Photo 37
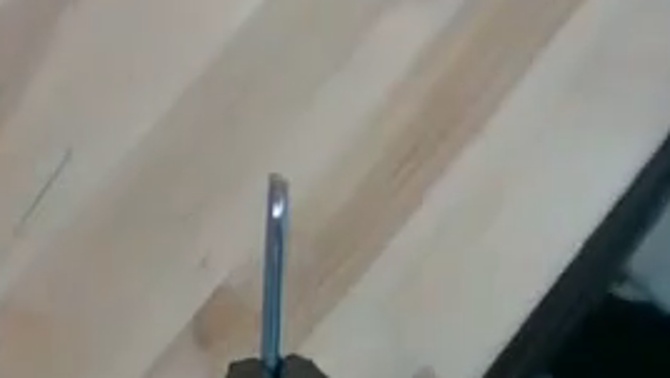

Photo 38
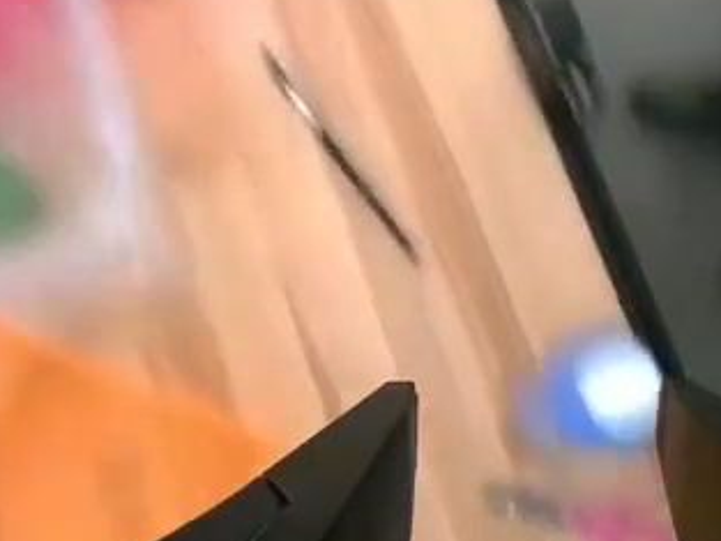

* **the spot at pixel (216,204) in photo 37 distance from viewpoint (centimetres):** 21.3
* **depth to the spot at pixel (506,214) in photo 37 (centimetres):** 26.8
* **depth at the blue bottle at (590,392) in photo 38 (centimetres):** 40.9
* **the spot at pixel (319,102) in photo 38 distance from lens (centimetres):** 47.3
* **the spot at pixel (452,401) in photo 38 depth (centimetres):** 43.0
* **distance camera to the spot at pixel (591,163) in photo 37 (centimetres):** 28.6
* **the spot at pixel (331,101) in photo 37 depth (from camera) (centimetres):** 22.8
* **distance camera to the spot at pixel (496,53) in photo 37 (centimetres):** 25.7
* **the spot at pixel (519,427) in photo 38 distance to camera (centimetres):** 42.4
